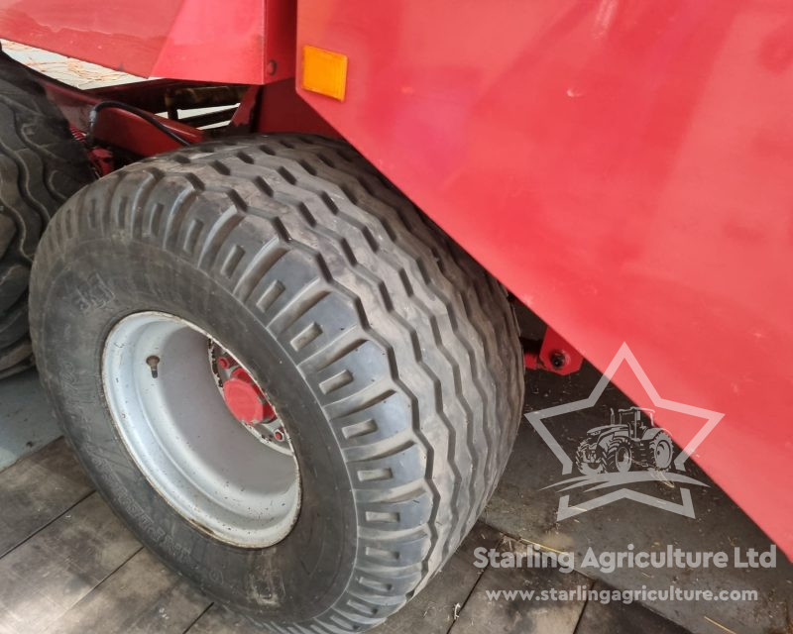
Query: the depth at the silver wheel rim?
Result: I'd estimate 1.90 metres.
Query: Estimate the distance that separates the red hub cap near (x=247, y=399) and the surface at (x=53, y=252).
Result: 0.42 metres
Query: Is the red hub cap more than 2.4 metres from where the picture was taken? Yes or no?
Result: No
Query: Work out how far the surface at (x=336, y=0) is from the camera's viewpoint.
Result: The camera is 1.37 metres from the surface at (x=336, y=0).
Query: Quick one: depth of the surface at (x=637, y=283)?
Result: 1.30 metres, roughly.
